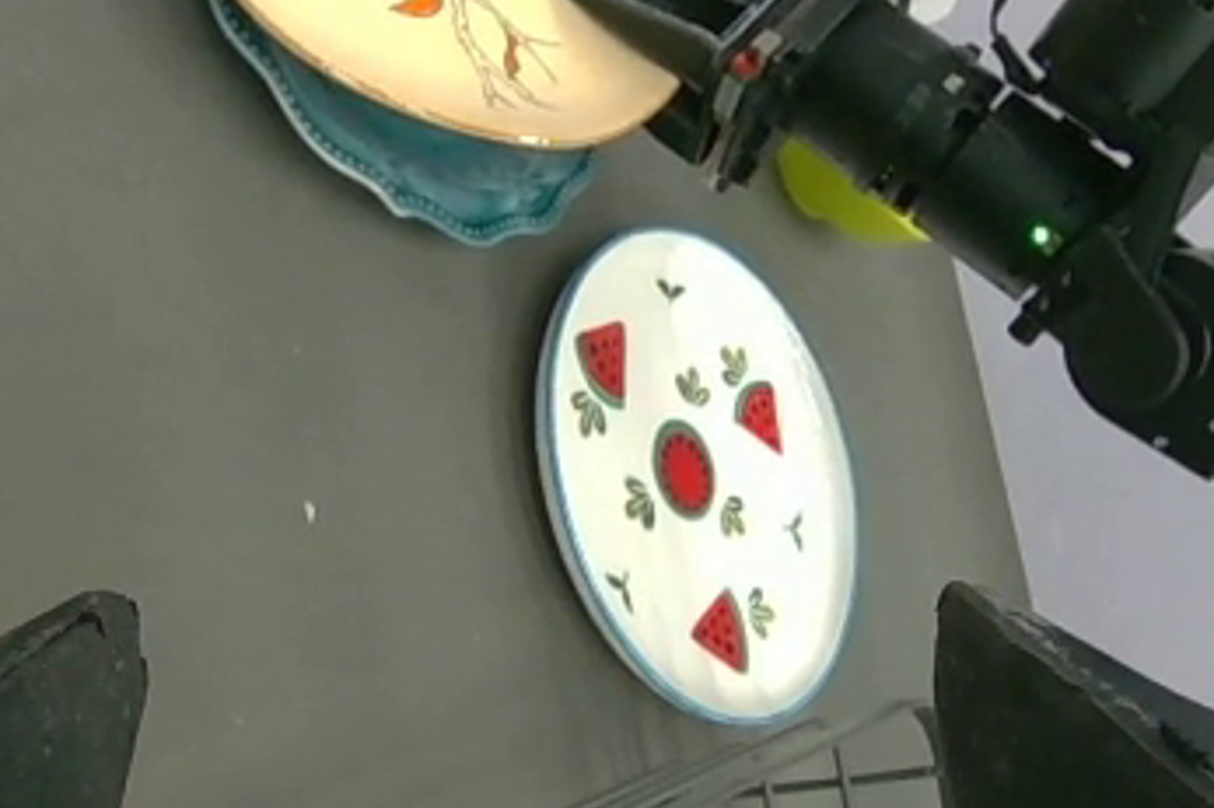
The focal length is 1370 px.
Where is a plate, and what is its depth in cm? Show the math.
Location: (694, 459)
Edges: (628, 235), (767, 723)
Span in the image = sqrt((767 - 628)^2 + (723 - 235)^2) = 507 px
Physical span: about 20.6 cm
Distance from the camera = focal length * physical span / span in the image = 1370 * 20.6 / 507 = 55.7 cm
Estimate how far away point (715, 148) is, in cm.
48.6
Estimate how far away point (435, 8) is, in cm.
45.1
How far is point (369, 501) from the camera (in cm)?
44.4
